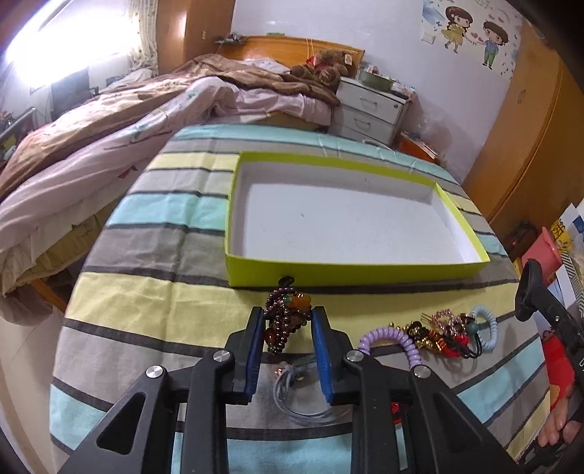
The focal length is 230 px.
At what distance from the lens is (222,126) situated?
1.096 feet

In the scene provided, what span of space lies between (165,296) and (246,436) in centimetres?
10.7

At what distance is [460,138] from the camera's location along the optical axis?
1.084 m

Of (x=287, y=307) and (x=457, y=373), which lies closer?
(x=287, y=307)

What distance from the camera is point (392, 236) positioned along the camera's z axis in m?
0.220

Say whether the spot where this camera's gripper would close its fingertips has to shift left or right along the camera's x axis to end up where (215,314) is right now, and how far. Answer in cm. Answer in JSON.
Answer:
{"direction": "left", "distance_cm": 5.0}

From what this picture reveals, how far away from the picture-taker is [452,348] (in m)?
0.134

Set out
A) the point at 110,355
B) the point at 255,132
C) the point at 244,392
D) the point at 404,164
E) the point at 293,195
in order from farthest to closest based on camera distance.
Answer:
the point at 404,164 > the point at 255,132 > the point at 293,195 > the point at 110,355 > the point at 244,392

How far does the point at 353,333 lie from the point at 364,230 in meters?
0.109

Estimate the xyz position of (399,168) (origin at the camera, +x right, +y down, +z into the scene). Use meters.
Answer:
(0.198, -0.156, 0.346)

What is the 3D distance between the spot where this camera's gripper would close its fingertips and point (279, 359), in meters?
0.032

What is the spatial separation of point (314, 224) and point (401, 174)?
0.529ft

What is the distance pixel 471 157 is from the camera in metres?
1.120

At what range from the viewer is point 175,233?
0.572ft

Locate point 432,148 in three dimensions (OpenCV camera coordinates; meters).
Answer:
(1.028, -0.770, 1.244)

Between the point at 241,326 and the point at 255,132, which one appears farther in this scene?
the point at 255,132

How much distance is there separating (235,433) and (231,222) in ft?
0.477

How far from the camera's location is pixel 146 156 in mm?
464

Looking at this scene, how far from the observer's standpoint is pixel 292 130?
35.5 centimetres

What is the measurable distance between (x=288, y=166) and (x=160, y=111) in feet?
1.737

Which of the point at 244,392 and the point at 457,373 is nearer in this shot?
the point at 244,392

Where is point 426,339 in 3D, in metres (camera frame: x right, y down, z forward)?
(0.105, 0.065, 0.142)

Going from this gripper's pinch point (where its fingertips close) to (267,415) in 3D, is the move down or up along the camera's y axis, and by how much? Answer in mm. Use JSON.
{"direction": "down", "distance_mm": 60}

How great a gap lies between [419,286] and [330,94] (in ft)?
4.225

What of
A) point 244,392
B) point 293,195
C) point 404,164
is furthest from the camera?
point 404,164

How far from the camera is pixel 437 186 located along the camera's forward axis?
268 mm

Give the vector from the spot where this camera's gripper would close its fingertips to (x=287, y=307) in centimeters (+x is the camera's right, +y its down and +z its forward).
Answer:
(-0.1, -0.8, -1.9)
